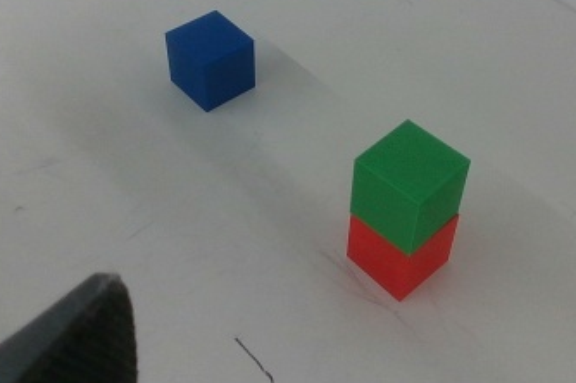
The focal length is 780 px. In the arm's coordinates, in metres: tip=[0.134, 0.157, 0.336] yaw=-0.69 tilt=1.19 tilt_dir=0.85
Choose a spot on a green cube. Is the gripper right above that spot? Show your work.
Green cube: at (411, 169)
Spot straight below the gripper: below the image
Gap right in the image ≈ 0.053 m
Gap up in the image ≈ 0.254 m
Image right, in the arm's axes = (cos(yaw), sin(yaw)) = (cos(-0.69), sin(-0.69)) = (0.771, -0.637)
Image up, in the arm's axes = (-sin(yaw), cos(yaw)) = (0.637, 0.771)
Move = gap right · image right + gap up · image up = 0.053 · (0.771, -0.637) + 0.254 · (0.637, 0.771) = (0.203, 0.162) m
Goal = tip + move = (0.134, 0.157) + (0.203, 0.162) = (0.337, 0.319) m
Distance to move = √(0.203² + 0.162²) = 0.260 m
Lined up (within 0.02 m)? 0.260 ≥ 0.02, so no
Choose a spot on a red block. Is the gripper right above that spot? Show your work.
Red block: at (399, 271)
Spot straight below the gripper: below the image
Gap right in the image ≈ 0.055 m
Gap up in the image ≈ 0.238 m
Image right, in the arm's axes = (cos(yaw), sin(yaw)) = (cos(-0.69), sin(-0.69)) = (0.771, -0.637)
Image up, in the arm's axes = (-sin(yaw), cos(yaw)) = (0.637, 0.771)
Move = gap right · image right + gap up · image up = 0.055 · (0.771, -0.637) + 0.238 · (0.637, 0.771) = (0.194, 0.148) m
Goal = tip + move = (0.134, 0.157) + (0.194, 0.148) = (0.328, 0.305) m
Distance to move = √(0.194² + 0.148²) = 0.244 m
Lined up (within 0.02 m)? 0.244 ≥ 0.02, so no
